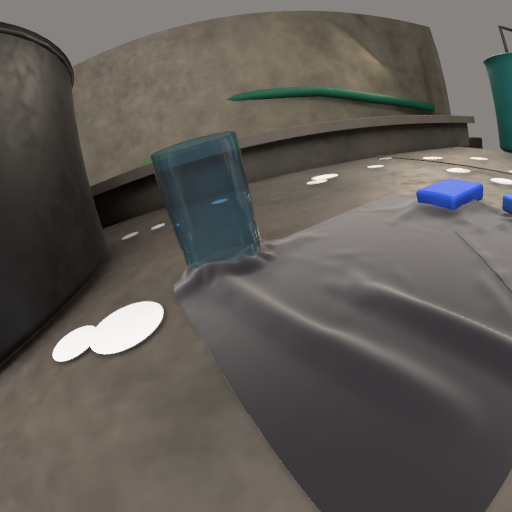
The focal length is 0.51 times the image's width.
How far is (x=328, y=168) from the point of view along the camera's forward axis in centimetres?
113.5

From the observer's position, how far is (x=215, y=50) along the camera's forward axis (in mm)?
1908

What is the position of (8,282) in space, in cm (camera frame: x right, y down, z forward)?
(-34.6, 3.7, 25.0)

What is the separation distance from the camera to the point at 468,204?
35.7 cm

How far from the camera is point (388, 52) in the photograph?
82.78 inches

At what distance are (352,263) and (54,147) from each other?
531mm

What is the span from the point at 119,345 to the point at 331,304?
0.223 meters

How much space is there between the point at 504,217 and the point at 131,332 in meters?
0.571

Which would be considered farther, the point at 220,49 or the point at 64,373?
the point at 220,49

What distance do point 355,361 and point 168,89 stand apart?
2.573 metres

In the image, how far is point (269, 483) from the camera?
103 millimetres

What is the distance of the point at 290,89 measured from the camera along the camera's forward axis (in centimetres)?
211.7

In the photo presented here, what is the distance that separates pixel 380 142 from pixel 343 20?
205.3 centimetres

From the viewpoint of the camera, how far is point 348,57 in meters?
2.094

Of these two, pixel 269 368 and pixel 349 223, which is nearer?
pixel 269 368

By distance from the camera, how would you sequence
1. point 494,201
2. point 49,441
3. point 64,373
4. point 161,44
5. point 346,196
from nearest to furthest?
point 49,441 → point 64,373 → point 494,201 → point 346,196 → point 161,44

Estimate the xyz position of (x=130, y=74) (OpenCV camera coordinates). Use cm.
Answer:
(-117.2, -169.6, 184.5)

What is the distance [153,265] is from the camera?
462 millimetres

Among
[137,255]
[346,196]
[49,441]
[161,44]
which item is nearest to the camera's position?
[49,441]

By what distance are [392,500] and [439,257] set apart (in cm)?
26.4

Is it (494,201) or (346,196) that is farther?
(346,196)

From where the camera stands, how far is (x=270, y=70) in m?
2.064

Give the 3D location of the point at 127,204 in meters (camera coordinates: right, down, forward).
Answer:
(-0.619, -0.248, 1.144)
